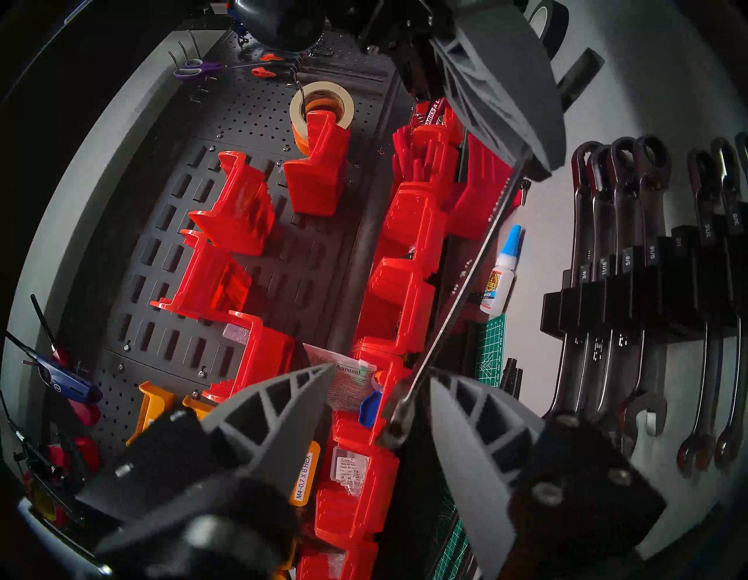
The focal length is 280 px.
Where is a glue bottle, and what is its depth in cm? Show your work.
Position in the image: (502, 274)
Endpoints: (489, 314), (518, 225)
Size in the image = √((518 - 489)² + (314 - 225)²) = 94 px
Actual size ≈ 11.1 cm
Distance from the camera = focal length × actual size / size in the image = 280 × 11.1 / 94 = 33.1 cm
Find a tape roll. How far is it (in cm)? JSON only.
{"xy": [323, 95], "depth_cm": 49.0}
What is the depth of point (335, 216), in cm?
53.7
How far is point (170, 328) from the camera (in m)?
0.453
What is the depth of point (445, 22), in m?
0.081
